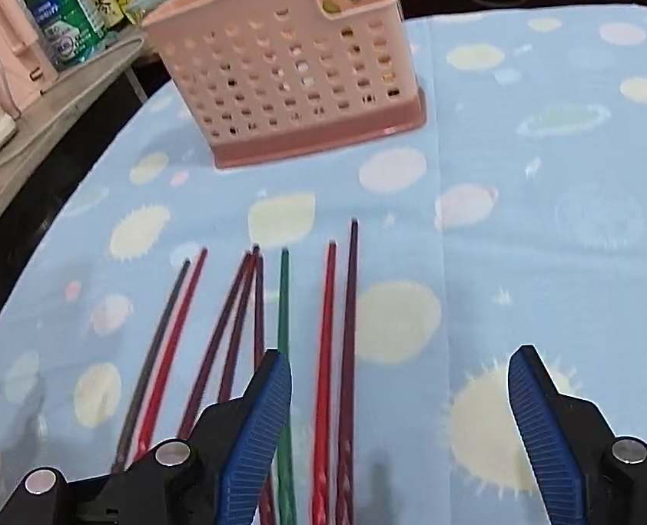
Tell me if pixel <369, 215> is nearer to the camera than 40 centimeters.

Yes

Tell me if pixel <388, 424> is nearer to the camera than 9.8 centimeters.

No

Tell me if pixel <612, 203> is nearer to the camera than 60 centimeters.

Yes

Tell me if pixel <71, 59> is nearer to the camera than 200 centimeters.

Yes

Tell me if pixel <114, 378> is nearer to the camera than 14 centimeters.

No

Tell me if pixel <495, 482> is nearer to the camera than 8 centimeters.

No

